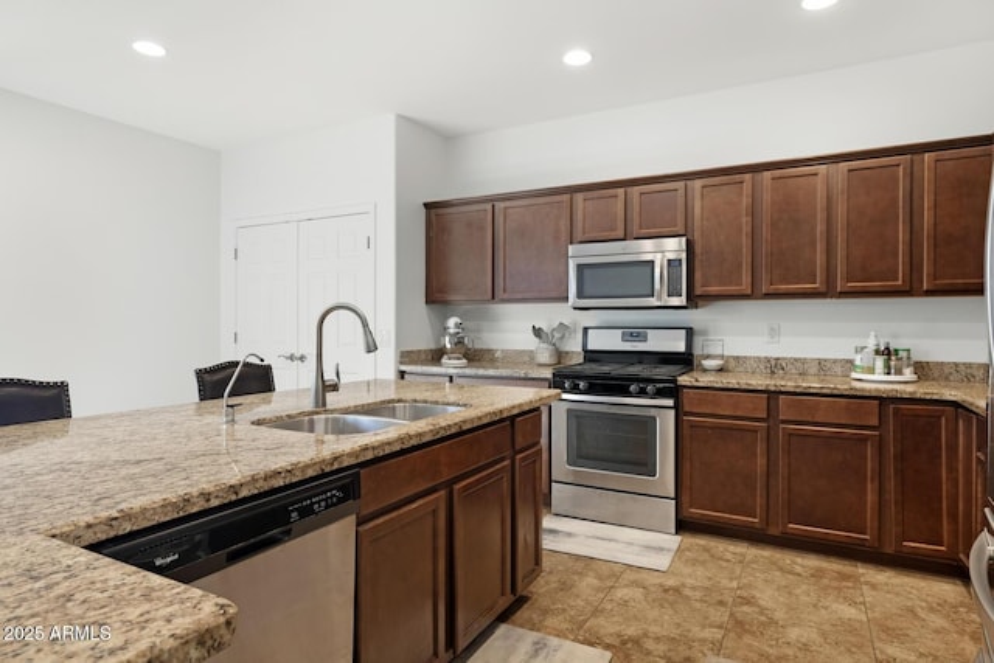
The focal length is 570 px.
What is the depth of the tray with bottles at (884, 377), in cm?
303.5
